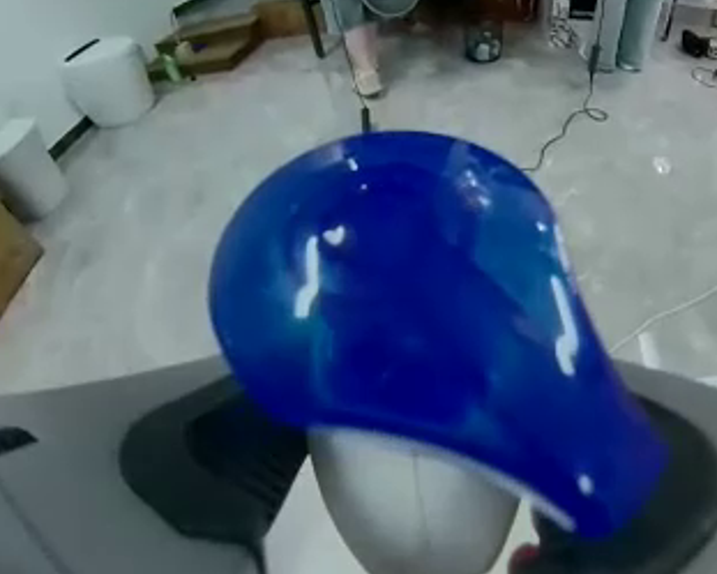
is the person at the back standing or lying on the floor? they're not lying down, as a leg is upright with the foot on the floor.
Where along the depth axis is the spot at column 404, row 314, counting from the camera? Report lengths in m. 0.078 meters
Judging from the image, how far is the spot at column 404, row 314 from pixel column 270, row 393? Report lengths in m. 0.039 meters
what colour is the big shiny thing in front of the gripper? deep blue
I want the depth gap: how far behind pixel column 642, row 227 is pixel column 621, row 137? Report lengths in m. 0.166 meters
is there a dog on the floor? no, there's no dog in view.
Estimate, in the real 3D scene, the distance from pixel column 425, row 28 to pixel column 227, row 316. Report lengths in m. 2.344 meters
